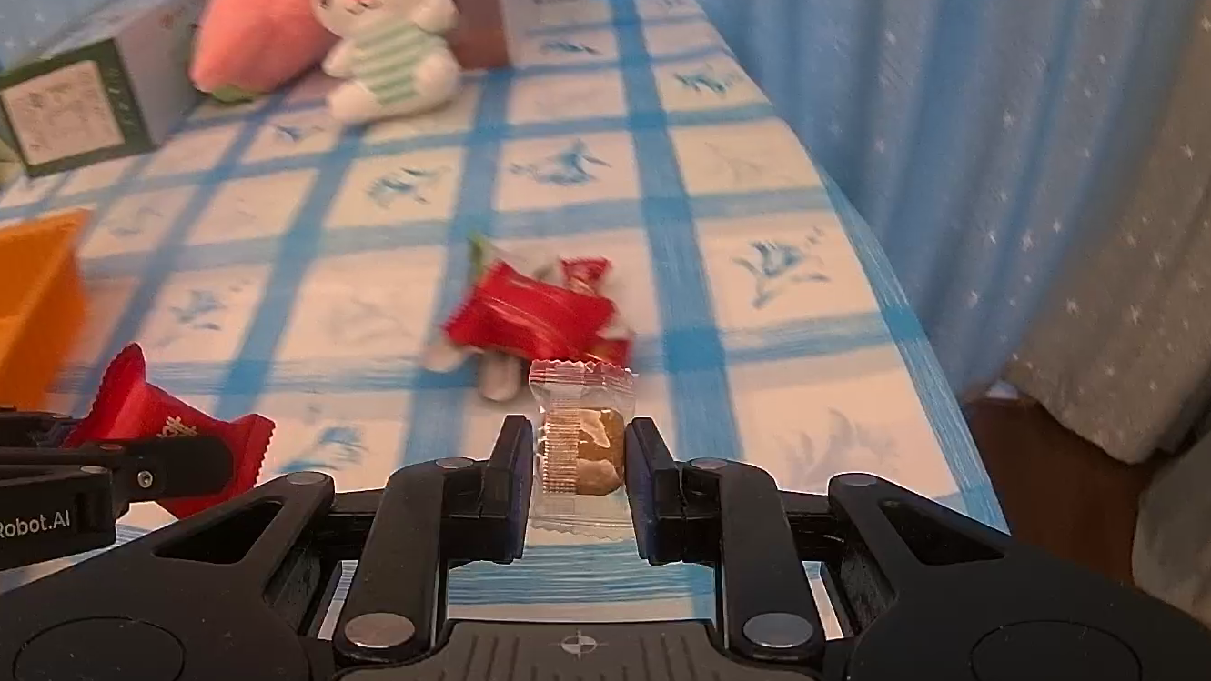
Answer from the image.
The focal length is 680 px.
If you crop this photo a little at a time from the bottom edge, which of the pink plush or the red snack packet at column 516, row 314 gets cut off first?
the red snack packet
After spinning the image half a turn, is the pink plush on the left-hand side?
no
If a wiper moved leftward across the whole photo, which would it pass later, the red snack packet at column 516, row 314 or the pink plush?
the pink plush
